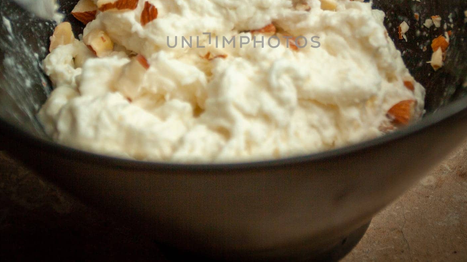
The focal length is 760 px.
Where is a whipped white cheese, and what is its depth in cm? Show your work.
Position in the image: (217, 71)
Edge pixels: (46, 58), (403, 63)
Apparent size = sqrt((403 - 46)^2 + (63 - 58)^2) = 357 px
Physical size: about 11.6 cm
Distance from the camera = focal length * physical size / apparent size = 760 * 11.6 / 357 = 24.7 cm
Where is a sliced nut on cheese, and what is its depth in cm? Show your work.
Position in the image: (131, 77)
Edge pixels: (123, 95), (142, 56)
Apparent size = sqrt((142 - 123)^2 + (95 - 56)^2) = 43 px
Physical size: about 1.4 cm
Distance from the camera = focal length * physical size / apparent size = 760 * 1.4 / 43 = 24.7 cm
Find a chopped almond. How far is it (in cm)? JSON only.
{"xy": [119, 1], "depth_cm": 25.8}
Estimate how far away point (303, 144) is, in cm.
23.6
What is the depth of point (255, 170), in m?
0.182
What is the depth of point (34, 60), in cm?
26.7
